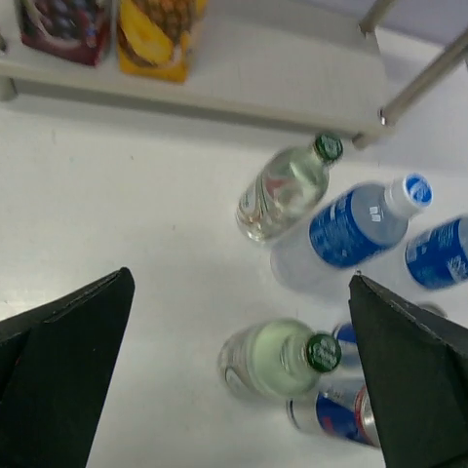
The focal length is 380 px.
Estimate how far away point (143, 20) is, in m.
0.331
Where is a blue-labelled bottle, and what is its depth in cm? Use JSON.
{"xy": [465, 248], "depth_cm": 34.4}
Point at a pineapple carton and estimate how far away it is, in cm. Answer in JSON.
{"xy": [157, 29], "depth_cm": 33.8}
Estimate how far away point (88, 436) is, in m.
0.112
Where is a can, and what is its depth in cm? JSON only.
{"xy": [339, 413], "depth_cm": 31.2}
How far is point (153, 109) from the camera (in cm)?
46.4
